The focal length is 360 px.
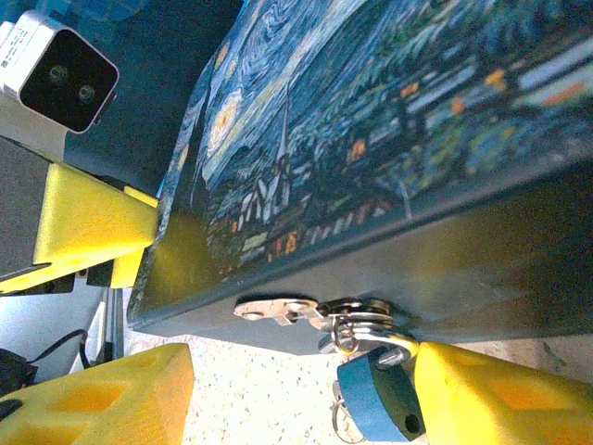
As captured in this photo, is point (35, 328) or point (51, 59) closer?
point (51, 59)

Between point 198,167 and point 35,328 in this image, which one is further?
point 35,328

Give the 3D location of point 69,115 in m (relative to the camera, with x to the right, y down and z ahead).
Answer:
(-0.118, -0.057, 0.185)

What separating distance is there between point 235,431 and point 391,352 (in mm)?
126

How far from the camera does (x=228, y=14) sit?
0.620 meters

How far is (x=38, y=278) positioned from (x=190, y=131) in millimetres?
80

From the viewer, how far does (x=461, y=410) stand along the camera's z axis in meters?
0.068

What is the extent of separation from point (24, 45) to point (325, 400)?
0.200 meters

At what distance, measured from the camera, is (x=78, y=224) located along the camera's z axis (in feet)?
0.409

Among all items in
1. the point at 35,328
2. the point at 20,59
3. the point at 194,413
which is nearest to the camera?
the point at 20,59

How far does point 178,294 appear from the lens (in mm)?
95

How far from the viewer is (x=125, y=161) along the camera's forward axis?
0.625m

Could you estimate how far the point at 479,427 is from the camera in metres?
0.062

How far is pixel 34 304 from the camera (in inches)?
24.83

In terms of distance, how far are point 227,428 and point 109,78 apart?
0.649 feet

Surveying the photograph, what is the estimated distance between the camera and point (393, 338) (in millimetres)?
84

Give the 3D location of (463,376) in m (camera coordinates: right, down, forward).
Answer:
(0.033, 0.030, 0.071)

